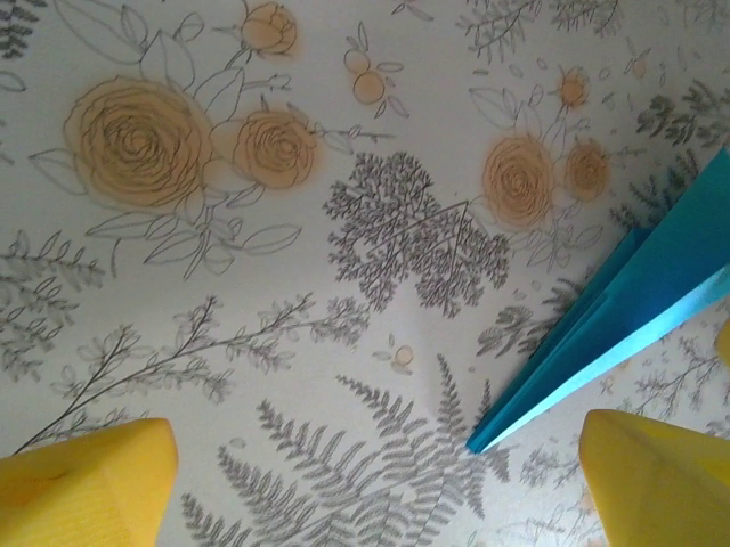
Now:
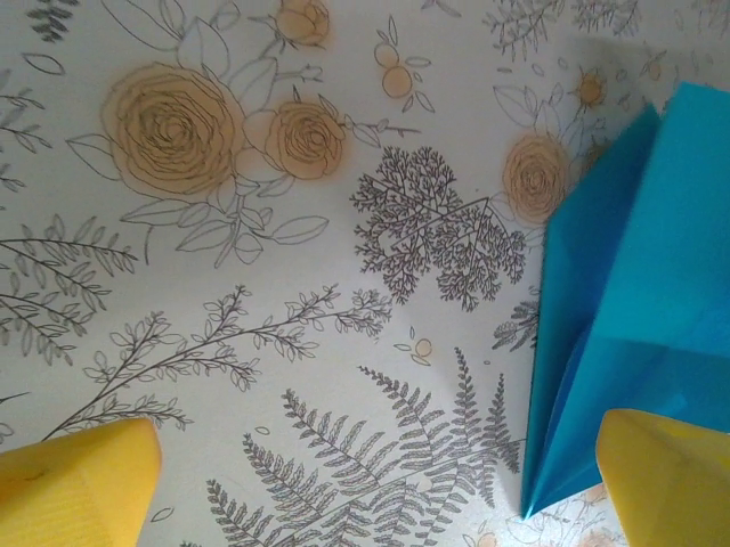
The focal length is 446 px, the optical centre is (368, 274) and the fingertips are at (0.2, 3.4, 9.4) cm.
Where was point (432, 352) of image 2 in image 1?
[414, 360]
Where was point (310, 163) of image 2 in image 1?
[280, 172]
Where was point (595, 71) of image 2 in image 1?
[577, 70]
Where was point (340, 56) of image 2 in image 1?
[309, 64]
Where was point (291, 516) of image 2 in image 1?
[270, 530]
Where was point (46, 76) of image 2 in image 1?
[7, 93]
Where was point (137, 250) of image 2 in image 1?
[104, 263]
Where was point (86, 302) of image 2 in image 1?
[52, 317]
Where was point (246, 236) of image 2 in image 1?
[216, 247]
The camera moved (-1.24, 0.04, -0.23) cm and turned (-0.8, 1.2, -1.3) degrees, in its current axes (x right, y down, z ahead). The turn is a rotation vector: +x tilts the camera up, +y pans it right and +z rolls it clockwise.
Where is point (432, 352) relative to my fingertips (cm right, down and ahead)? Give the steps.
Match in image 1: (414, 360)
Lens distortion: small
With the camera's turn undone = (414, 360) rotated by (0.8, -1.2, 1.3) degrees = (403, 354)
Disparity in x = 403 - 432 = -29 px
Pixels from centre = 403 - 368 = 35 px
Depth = (focal length * move right - pixels from centre * move ahead) / disparity = (446 * (-1.24) - 35 * (-0.23)) / (-29) = (-553.04 - (-8.05)) / (-29) = -544.99 / (-29) = 18.8 cm
Right of the camera = (x - centre x) * depth / focal length = (432 - 368) * 18.8 / 446 = 2.7 cm
Down from the camera = (y - centre y) * depth / focal length = (352 - 274) * 18.8 / 446 = 3.3 cm
Offset = (right, down, depth) - fingertips = (2.7, 3.3, 18.8) - (0.2, 3.4, 9.4) = (2.5, -0.1, 9.4) cm
If I closed now, would that point be between the fingertips? no
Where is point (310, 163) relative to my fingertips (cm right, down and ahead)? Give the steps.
Match in image 1: (280, 172)
Lens distortion: small
With the camera's turn undone = (280, 172) rotated by (0.8, -1.2, 1.3) degrees = (272, 163)
Disparity in x = 272 - 310 = -38 px
Pixels from centre = 272 - 368 = -96 px
Depth = (focal length * move right - pixels from centre * move ahead) / disparity = (446 * (-1.24) - (-96) * (-0.23)) / (-38) = (-553.04 - 22.08) / (-38) = -575.12 / (-38) = 15.1 cm
Right of the camera = (x - centre x) * depth / focal length = (310 - 368) * 15.1 / 446 = -2.0 cm
Down from the camera = (y - centre y) * depth / focal length = (163 - 274) * 15.1 / 446 = -3.8 cm
Offset = (right, down, depth) - fingertips = (-2.0, -3.8, 15.1) - (0.2, 3.4, 9.4) = (-2.2, -7.2, 5.7) cm
If I closed now, would that point be between the fingertips? no
